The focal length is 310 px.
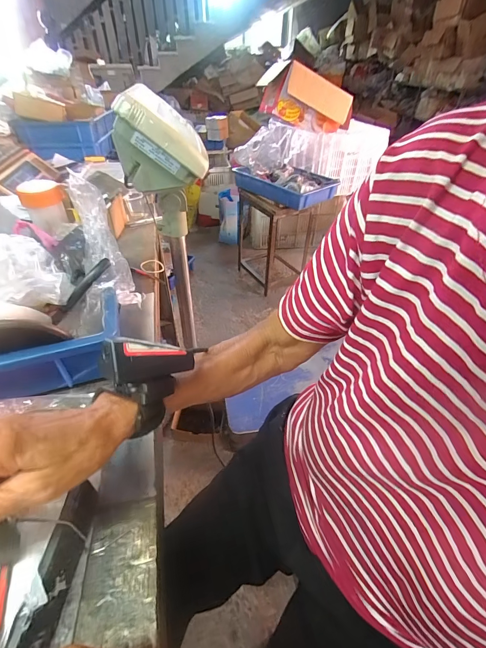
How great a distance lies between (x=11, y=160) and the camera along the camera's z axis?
931 mm

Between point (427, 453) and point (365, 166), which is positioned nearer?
point (427, 453)

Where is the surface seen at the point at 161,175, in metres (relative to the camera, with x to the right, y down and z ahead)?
(-0.136, -0.250, 0.525)

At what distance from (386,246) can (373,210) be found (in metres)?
0.026

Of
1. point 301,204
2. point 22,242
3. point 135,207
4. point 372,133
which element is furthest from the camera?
point 372,133

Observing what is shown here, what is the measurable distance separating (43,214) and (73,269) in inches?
7.88

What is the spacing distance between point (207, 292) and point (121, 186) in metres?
0.955

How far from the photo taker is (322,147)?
1486 millimetres

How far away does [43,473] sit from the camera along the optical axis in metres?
0.190

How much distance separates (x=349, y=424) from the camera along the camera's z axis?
26.7 cm

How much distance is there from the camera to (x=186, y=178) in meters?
0.524

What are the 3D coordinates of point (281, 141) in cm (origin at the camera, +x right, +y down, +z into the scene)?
(21.7, -103.4, 177.4)

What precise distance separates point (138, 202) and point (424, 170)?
2.425ft

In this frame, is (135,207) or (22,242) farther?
(135,207)

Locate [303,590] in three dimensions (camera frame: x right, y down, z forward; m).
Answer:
(0.066, 0.293, 0.343)

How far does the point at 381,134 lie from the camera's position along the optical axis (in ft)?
5.174

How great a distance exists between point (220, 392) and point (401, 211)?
22.3 cm

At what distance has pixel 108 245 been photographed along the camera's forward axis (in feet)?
1.478

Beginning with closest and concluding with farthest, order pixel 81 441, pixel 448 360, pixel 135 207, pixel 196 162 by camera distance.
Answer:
pixel 448 360 < pixel 81 441 < pixel 196 162 < pixel 135 207

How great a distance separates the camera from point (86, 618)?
0.232m

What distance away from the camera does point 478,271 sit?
0.166m

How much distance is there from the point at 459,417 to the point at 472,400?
0.59 inches

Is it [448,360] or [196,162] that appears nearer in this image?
[448,360]
